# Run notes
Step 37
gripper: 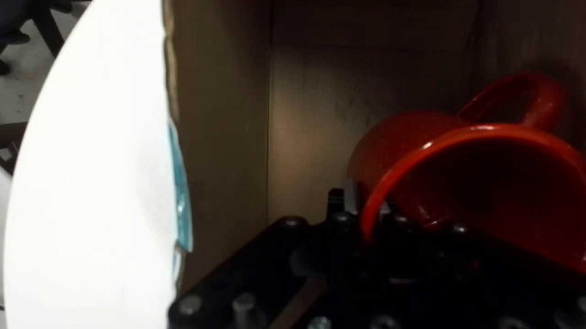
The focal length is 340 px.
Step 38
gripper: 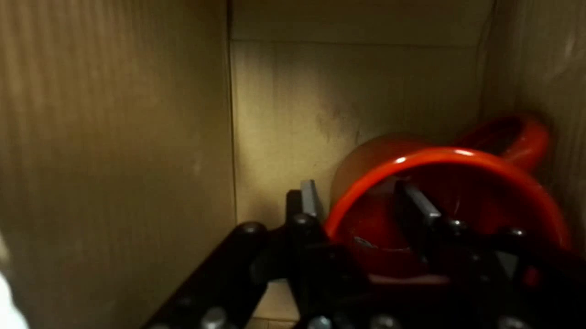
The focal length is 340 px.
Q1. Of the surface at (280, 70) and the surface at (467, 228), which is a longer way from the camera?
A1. surface at (280, 70)

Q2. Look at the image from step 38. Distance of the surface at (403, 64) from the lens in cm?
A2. 19.2

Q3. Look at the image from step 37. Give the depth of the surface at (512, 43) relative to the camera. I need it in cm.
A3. 19.8

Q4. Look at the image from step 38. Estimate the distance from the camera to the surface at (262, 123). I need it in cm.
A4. 20.9

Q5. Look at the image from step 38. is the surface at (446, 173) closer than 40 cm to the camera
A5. Yes

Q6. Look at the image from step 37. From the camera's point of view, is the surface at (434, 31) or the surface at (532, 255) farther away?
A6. surface at (434, 31)

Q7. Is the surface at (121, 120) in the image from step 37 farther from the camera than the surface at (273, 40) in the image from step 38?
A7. Yes

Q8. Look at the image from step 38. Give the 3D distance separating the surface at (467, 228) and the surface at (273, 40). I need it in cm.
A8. 14.3

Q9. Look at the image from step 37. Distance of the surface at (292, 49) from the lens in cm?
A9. 25.8

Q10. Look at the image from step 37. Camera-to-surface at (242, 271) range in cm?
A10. 9.6

